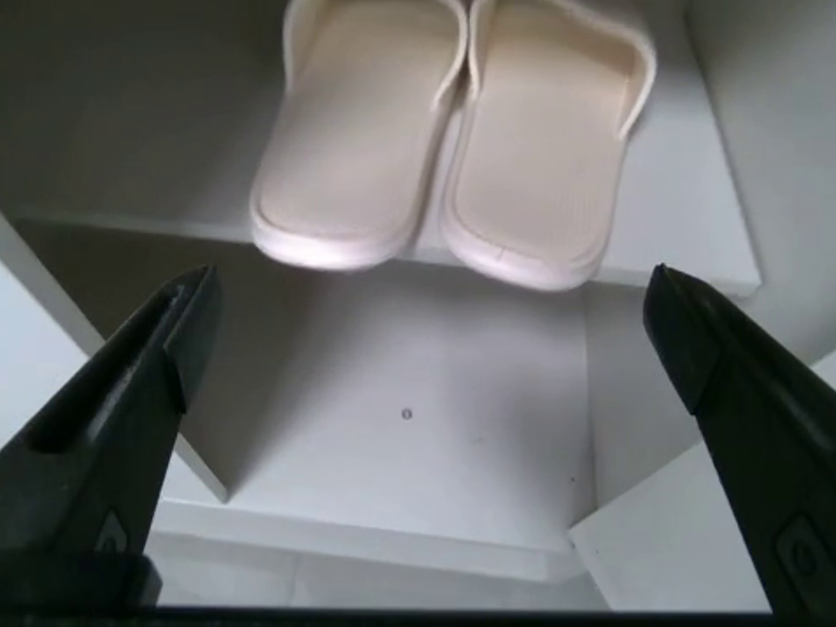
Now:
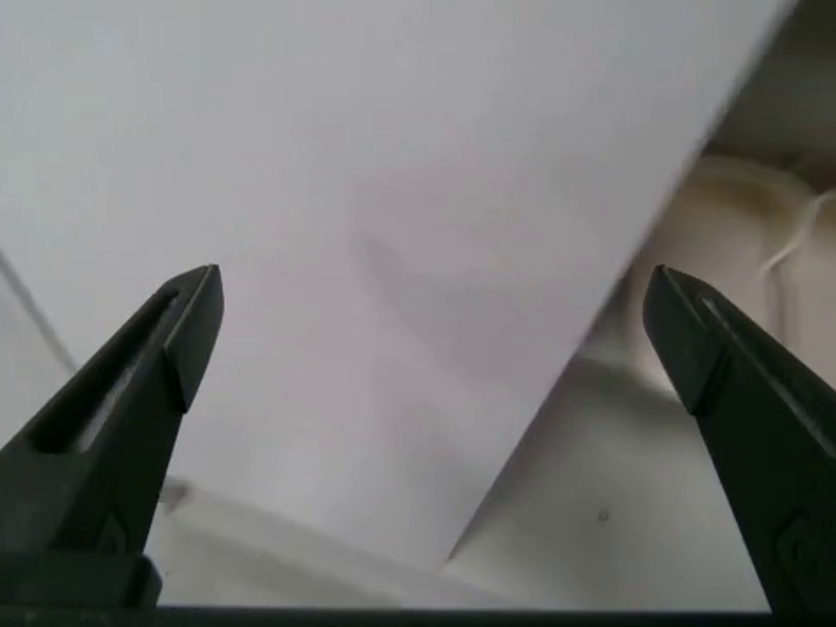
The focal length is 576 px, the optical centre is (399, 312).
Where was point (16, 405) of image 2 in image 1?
out of view
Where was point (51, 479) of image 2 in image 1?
on the gripper
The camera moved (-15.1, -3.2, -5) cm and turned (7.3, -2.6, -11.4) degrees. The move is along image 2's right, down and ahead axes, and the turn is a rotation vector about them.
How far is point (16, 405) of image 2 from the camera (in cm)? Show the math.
Same point in image 1: out of view, so can't triangulate
Depth by eye ≈ 61.8 cm
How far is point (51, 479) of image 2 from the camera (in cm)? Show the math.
Same point in image 1: it moves with the camera, so can't triangulate
Depth by eye ≈ 7.0 cm
